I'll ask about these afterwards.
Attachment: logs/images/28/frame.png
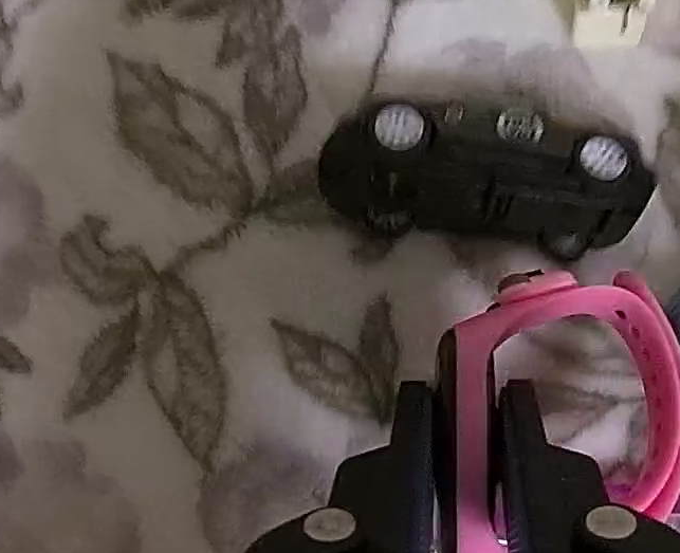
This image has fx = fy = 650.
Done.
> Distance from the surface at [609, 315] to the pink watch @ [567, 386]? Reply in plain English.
Around 1.2 inches.
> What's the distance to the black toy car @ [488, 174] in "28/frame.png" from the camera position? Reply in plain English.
The black toy car @ [488, 174] in "28/frame.png" sits about 5.1 inches away.
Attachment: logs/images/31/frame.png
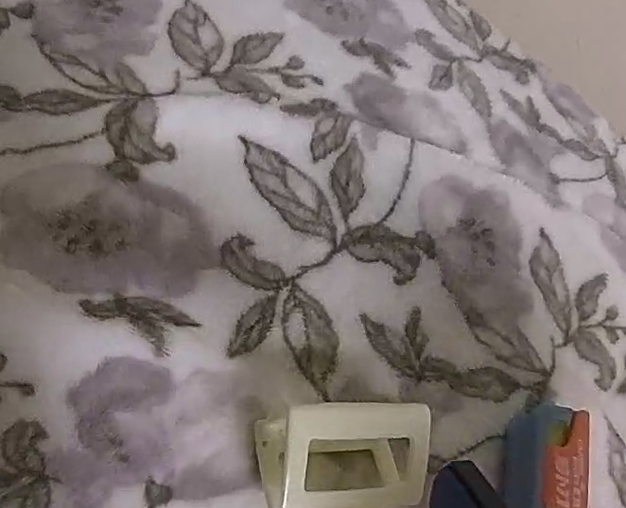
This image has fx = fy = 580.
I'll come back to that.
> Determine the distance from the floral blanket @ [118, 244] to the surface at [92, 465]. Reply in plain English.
That's roughly 3.0 inches.
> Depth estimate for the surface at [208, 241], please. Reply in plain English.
About 8.2 inches from the camera.
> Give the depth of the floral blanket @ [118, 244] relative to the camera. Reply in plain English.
Around 7.6 inches.
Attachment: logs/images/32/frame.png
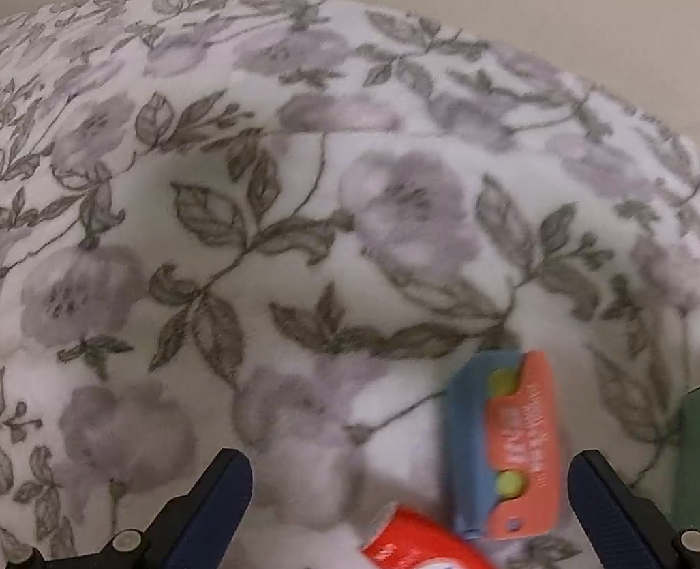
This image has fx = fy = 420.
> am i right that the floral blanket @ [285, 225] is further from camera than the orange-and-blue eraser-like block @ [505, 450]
yes
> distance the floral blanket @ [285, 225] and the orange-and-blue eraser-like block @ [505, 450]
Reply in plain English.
~5.1 inches
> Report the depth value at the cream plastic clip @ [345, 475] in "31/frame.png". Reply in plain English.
6.6 inches.
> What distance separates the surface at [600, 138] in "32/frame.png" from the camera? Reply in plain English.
It's 8.9 inches away.
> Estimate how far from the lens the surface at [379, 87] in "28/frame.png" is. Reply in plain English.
About 6.5 inches.
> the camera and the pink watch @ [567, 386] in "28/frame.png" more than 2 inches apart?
yes
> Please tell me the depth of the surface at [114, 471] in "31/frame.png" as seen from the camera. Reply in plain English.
Close to 6.3 inches.
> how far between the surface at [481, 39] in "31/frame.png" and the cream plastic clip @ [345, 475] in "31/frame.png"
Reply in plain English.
11.4 inches or so.
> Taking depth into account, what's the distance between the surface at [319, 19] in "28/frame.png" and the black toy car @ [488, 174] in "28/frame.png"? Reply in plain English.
I'd say 2.9 inches.
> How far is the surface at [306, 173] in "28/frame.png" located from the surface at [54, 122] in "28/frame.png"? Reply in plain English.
roughly 2.9 inches
